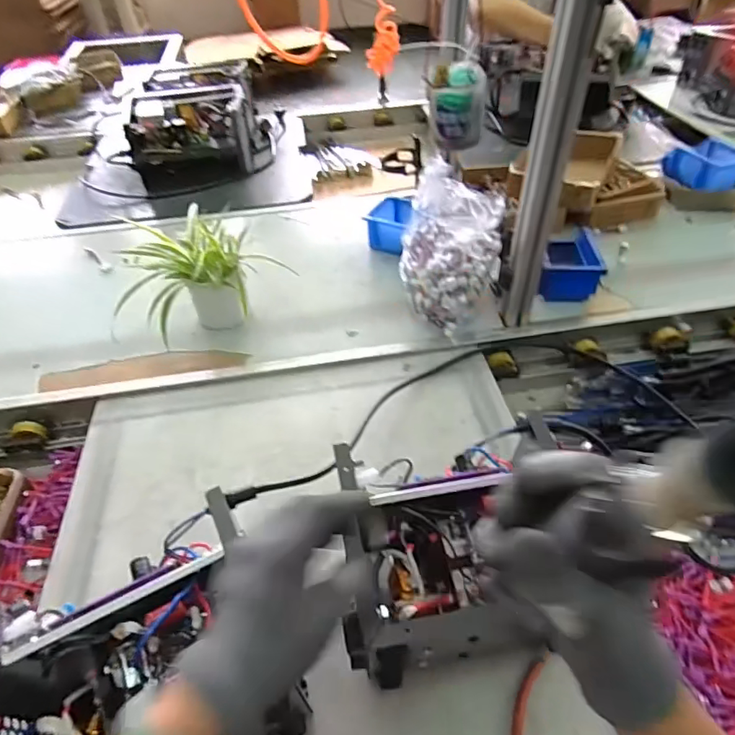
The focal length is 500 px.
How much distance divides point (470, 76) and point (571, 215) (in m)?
0.547

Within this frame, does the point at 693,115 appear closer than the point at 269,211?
No

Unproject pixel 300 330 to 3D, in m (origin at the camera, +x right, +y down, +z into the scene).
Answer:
(-0.112, -0.064, 0.847)

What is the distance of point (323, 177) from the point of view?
1.405 m

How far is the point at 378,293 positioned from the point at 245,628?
26.53 inches

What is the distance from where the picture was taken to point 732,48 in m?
1.373

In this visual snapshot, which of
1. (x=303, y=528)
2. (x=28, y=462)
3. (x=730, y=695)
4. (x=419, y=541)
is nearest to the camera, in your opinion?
(x=303, y=528)

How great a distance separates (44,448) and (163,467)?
0.734 feet

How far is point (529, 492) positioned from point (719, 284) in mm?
887

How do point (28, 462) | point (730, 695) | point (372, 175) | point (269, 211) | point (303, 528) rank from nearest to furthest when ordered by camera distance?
point (303, 528) < point (730, 695) < point (28, 462) < point (269, 211) < point (372, 175)

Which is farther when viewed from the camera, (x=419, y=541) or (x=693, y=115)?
(x=693, y=115)

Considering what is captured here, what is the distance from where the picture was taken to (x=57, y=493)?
71.1 centimetres

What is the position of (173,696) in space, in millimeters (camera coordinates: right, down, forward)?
(-107, 181, 275)

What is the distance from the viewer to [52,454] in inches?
29.18

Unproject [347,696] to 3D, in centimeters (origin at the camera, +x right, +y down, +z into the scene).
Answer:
(-1.9, 30.9, 46.7)

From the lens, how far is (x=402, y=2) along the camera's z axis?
4.758 ft

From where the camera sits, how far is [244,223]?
3.487 feet

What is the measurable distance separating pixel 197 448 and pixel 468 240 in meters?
0.502

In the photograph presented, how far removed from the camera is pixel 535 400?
81.7cm

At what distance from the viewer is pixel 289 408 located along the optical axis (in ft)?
2.398

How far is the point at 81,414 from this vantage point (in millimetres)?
787

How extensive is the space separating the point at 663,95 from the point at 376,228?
1.281 meters

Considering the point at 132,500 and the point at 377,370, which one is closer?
the point at 132,500
